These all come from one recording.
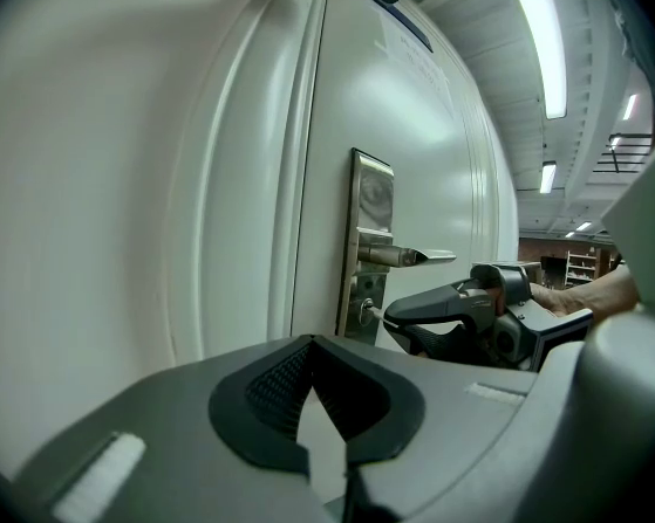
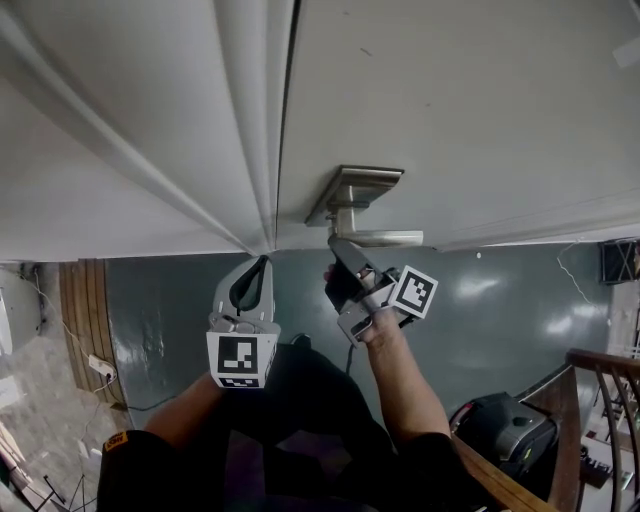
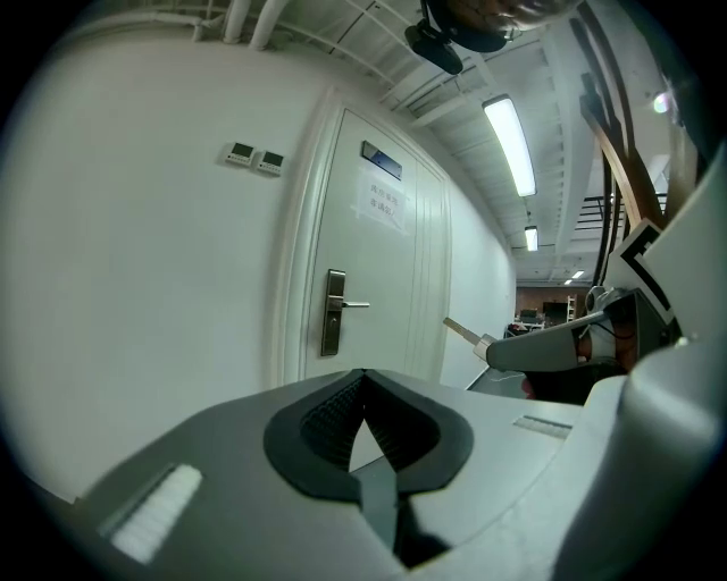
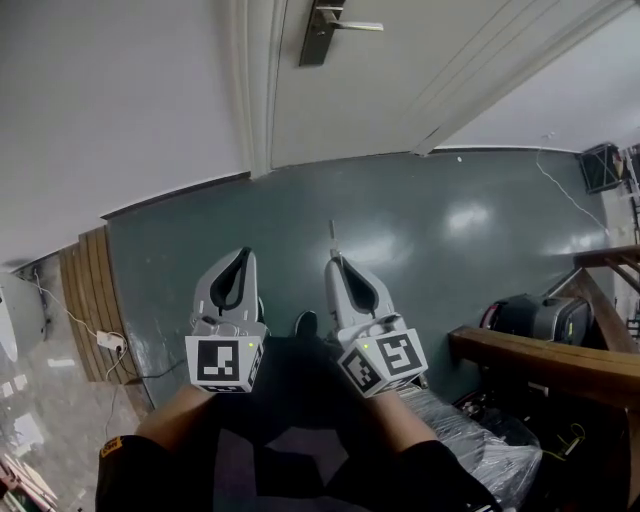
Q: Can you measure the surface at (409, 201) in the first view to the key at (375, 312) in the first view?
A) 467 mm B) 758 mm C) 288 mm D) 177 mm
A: D) 177 mm
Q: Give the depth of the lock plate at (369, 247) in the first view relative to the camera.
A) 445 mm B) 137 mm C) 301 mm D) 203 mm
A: D) 203 mm
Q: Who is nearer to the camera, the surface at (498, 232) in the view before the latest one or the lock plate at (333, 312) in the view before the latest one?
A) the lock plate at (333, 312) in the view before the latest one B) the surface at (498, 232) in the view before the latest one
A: A) the lock plate at (333, 312) in the view before the latest one
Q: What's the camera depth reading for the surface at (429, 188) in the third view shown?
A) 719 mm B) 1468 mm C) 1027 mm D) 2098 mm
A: C) 1027 mm
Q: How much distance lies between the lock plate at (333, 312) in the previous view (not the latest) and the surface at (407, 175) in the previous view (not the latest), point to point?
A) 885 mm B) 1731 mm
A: A) 885 mm
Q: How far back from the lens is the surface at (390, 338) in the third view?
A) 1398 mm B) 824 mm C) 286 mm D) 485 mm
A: B) 824 mm
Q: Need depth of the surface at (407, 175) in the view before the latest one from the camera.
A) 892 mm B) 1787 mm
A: A) 892 mm
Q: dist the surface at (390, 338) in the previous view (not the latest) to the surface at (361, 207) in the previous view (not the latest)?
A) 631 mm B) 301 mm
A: A) 631 mm
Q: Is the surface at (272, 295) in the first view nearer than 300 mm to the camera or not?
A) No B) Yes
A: B) Yes
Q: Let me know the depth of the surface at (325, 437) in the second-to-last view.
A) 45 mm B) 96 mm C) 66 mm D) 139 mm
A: C) 66 mm
